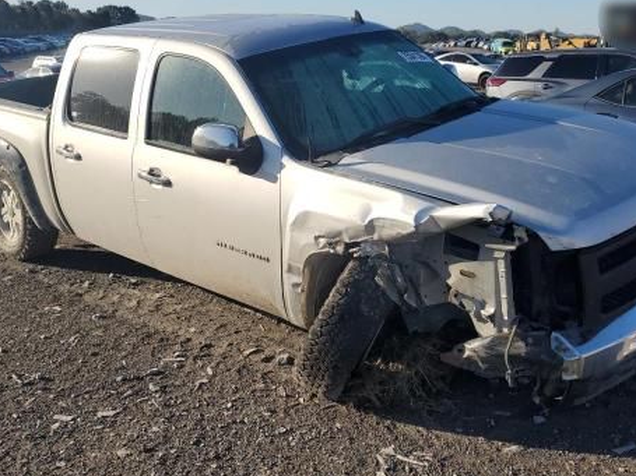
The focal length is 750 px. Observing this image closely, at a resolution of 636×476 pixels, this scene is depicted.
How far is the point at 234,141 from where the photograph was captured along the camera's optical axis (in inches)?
151

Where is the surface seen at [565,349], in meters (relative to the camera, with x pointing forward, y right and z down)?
(3.11, 1.01, 0.46)

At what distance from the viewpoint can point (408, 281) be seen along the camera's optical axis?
338 centimetres

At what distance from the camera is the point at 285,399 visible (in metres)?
3.98

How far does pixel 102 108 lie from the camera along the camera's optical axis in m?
4.95

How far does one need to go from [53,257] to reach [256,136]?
10.9ft

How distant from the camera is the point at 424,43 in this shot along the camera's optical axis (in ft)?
205

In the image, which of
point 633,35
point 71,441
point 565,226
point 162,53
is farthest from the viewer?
point 633,35

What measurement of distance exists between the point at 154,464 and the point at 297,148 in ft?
5.54

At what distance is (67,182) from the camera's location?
526cm

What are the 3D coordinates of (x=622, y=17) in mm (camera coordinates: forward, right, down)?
(17144, 6925, -5022)

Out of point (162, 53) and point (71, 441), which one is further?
point (162, 53)

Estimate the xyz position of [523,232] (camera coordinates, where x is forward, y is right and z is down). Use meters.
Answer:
(3.04, 0.83, -0.02)

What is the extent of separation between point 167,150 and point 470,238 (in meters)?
2.05

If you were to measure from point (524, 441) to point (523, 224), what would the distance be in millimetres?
1105

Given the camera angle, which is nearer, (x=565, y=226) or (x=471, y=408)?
(x=565, y=226)

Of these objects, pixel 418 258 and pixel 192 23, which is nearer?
pixel 418 258

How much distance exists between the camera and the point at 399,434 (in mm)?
3620

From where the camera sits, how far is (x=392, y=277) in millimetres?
3407

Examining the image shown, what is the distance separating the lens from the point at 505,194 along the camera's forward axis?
3263 mm

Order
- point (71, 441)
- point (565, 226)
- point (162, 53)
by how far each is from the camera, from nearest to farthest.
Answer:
point (565, 226) → point (71, 441) → point (162, 53)

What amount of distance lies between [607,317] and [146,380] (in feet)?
8.15

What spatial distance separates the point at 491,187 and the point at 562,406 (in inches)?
47.9
